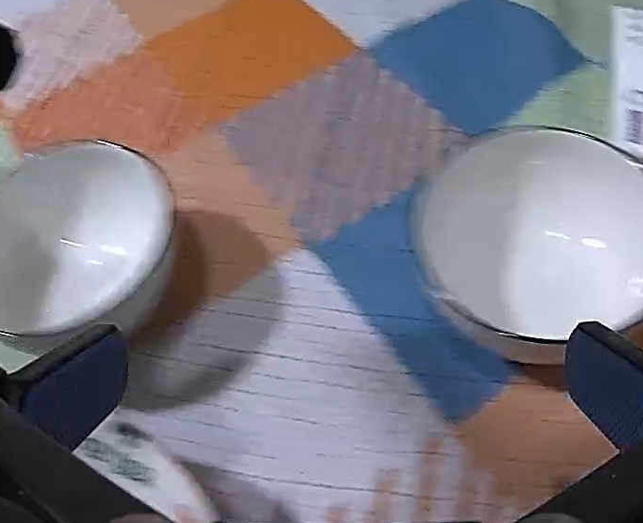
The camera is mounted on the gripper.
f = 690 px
the surface at x=563, y=28 farther than the surface at x=621, y=233 by	15.8 centimeters
farther from lens, the surface at x=527, y=23 or the surface at x=634, y=170	the surface at x=527, y=23
nearer item, the patterned plate near x=142, y=470 vs the surface at x=41, y=515	the surface at x=41, y=515
